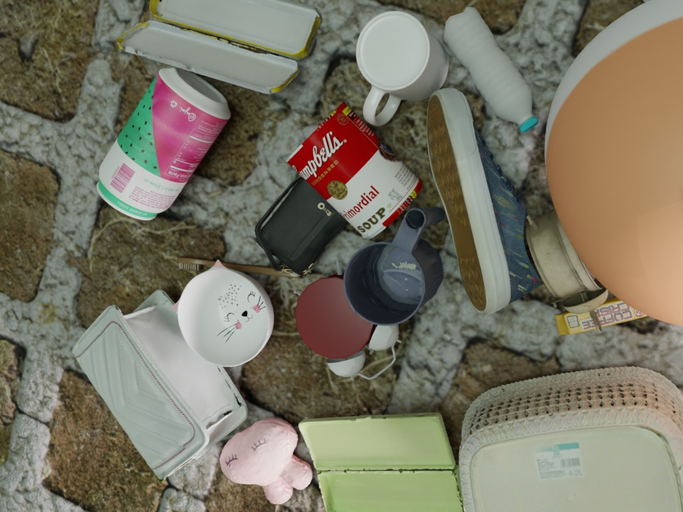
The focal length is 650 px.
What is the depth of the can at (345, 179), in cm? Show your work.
Edge pixels: (313, 131), (398, 216)
True size ~ 12.5 cm
Apparent size = sqrt((398 - 313)**2 + (216 - 131)**2) = 120 px
Distance = focal length * true size / apparent size = 650 * 12.5 / 120 = 67.7 cm
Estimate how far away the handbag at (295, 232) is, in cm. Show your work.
Edge pixels: (326, 201), (271, 266)
True size ~ 9.6 cm
Apparent size = sqrt((326 - 271)**2 + (266 - 201)**2) = 85 px
Distance = focal length * true size / apparent size = 650 * 9.6 / 85 = 73.4 cm
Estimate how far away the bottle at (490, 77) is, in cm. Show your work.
Edge pixels: (454, 15), (530, 128)
True size ~ 14.0 cm
Apparent size = sqrt((530 - 454)**2 + (128 - 15)**2) = 136 px
Distance = focal length * true size / apparent size = 650 * 14.0 / 136 = 66.9 cm
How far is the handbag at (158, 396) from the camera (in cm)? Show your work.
Edge pixels: (105, 308), (204, 452)
True size ~ 21.2 cm
Apparent size = sqrt((204 - 105)**2 + (452 - 308)**2) = 175 px
Distance = focal length * true size / apparent size = 650 * 21.2 / 175 = 78.7 cm
